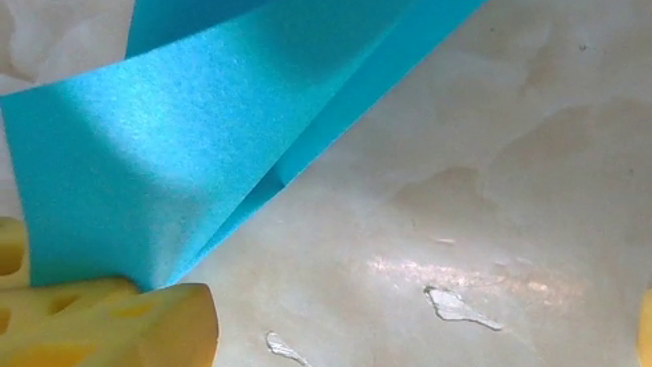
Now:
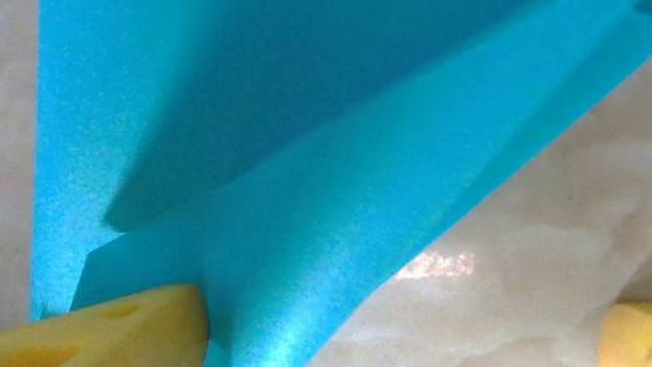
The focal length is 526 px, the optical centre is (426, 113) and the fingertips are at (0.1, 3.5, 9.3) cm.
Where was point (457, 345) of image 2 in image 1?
[397, 170]
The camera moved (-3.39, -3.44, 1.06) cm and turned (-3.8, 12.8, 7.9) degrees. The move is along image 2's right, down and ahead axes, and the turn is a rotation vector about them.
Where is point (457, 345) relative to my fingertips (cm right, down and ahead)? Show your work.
In image 1: (397, 170)
Lens distortion: small
With the camera's turn undone = (397, 170) rotated by (3.8, -12.8, -7.9) degrees = (283, 148)
Disparity in y = 148 - 345 = -197 px
Pixels from centre = 148 - 113 = 35 px
Depth = (focal length * move down - pixels from centre * move ahead) / disparity = (526 * (-3.44) - 35 * 1.06) / (-197) = (-1809.44 - 37.1) / (-197) = -1846.54 / (-197) = 9.4 cm
Right of the camera = (x - centre x) * depth / focal length = (457 - 426) * 9.4 / 526 = 0.6 cm
Down from the camera = (y - centre y) * depth / focal length = (345 - 113) * 9.4 / 526 = 4.1 cm
From the fingertips = (right, down, depth) - fingertips = (0.6, 4.1, 9.4) - (0.1, 3.5, 9.3) = (0.5, 0.6, 0.1) cm
Would closing now pinch that exact spot? yes
